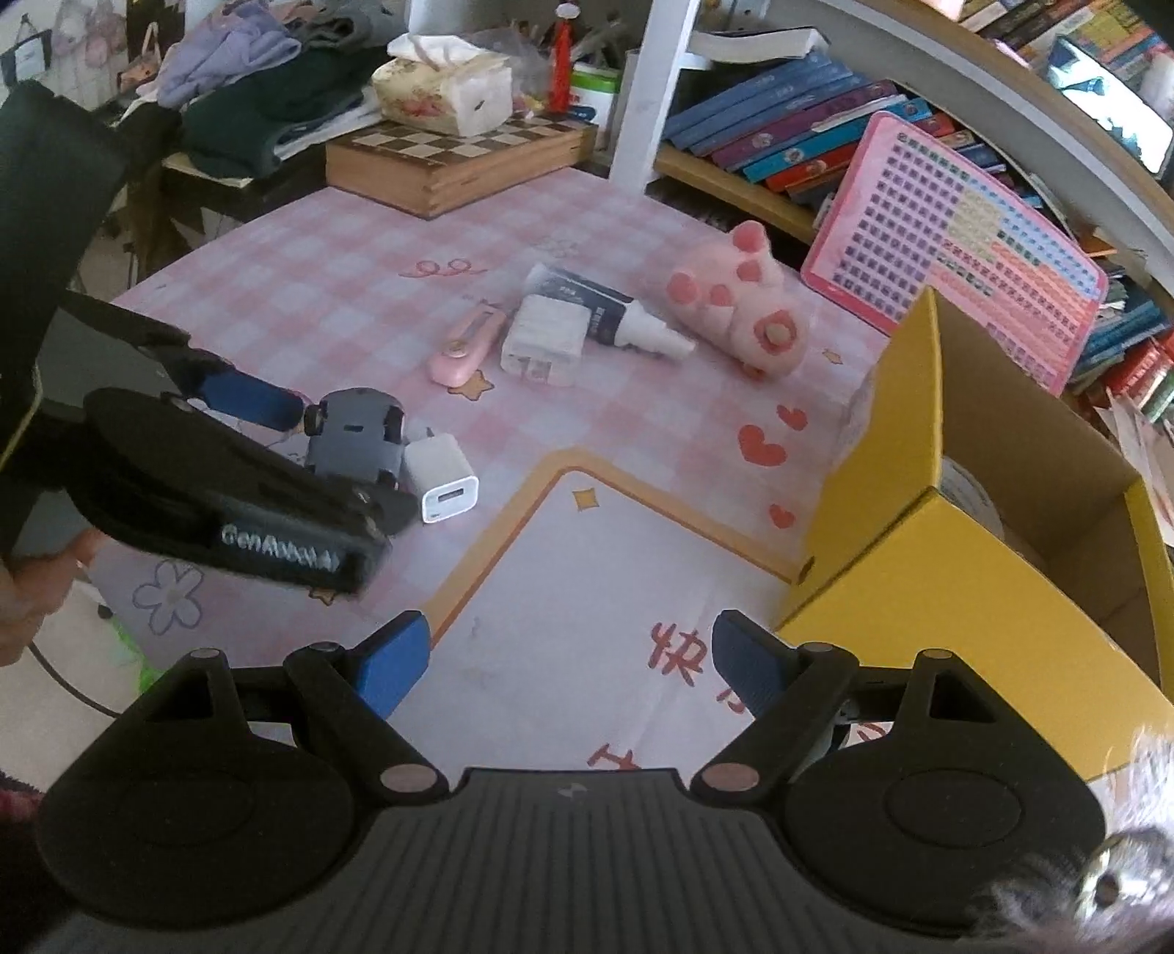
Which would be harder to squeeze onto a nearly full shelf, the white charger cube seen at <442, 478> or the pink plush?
the pink plush
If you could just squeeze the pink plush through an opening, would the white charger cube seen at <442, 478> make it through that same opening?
yes
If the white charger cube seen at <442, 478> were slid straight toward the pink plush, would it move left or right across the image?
right
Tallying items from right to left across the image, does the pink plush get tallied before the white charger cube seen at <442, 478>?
yes
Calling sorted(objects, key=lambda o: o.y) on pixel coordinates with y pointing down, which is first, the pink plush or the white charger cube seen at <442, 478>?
the pink plush
